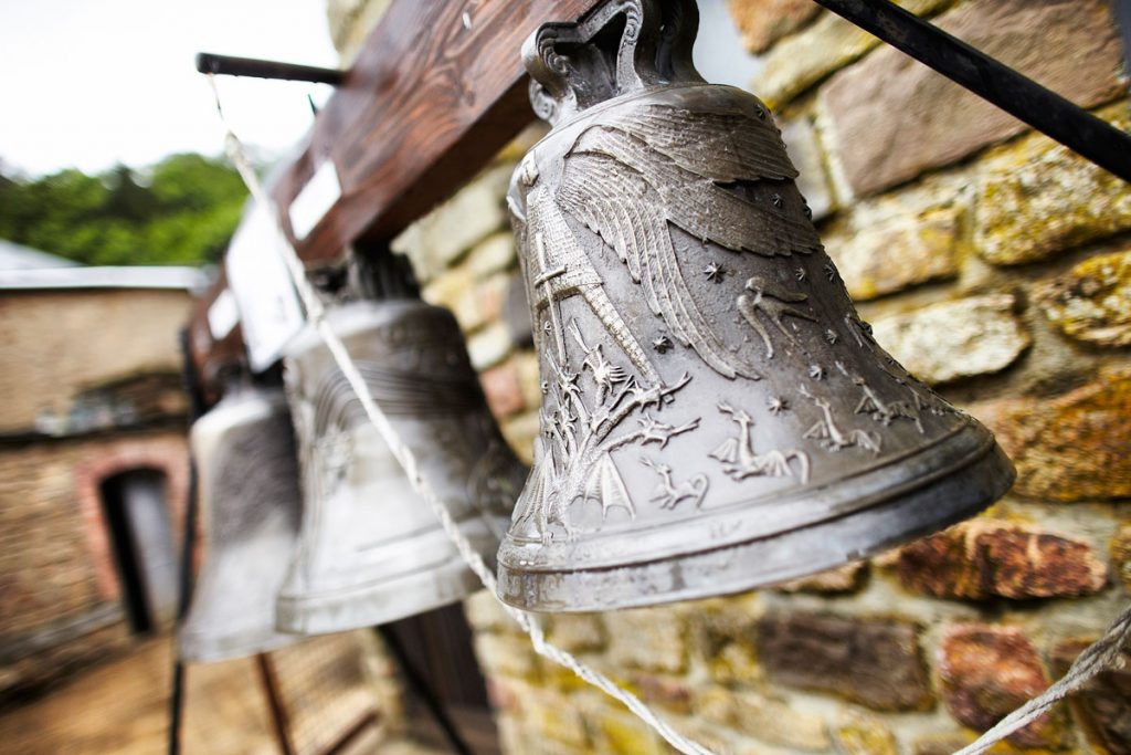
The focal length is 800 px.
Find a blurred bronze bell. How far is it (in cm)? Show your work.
Position in the image: (366, 478)
Edge pixels: (376, 624), (389, 261)
Span in pixels = √((389 - 376)² + (624 - 261)²) = 363 px
Real span ≈ 42.1 cm
Depth = focal length × real span / span in pixels = 800 × 42.1 / 363 = 92.8 cm
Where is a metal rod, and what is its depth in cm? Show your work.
Position in the image: (266, 69)
Edge pixels: (197, 61), (344, 77)
Span in pixels = √((344 - 197)² + (77 - 61)²) = 148 px
Real span ≈ 16.9 cm
Depth = focal length × real span / span in pixels = 800 × 16.9 / 148 = 91.4 cm
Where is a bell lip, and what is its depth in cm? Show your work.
Position in the image: (773, 549)
Edge pixels: (507, 604), (1008, 485)
Span in pixels = √((1008 - 507)² + (604 - 485)²) = 515 px
Real span ≈ 31.2 cm
Depth = focal length × real span / span in pixels = 800 × 31.2 / 515 = 48.5 cm
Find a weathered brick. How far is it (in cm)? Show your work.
Position in the image: (1000, 563)
Edge pixels: (896, 560), (1106, 567)
Span in pixels = √((1106 - 896)² + (567 - 560)²) = 210 px
Real span ≈ 22.5 cm
Depth = focal length × real span / span in pixels = 800 × 22.5 / 210 = 85.7 cm
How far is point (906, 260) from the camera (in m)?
0.91
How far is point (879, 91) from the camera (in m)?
0.90
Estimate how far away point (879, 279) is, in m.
0.93
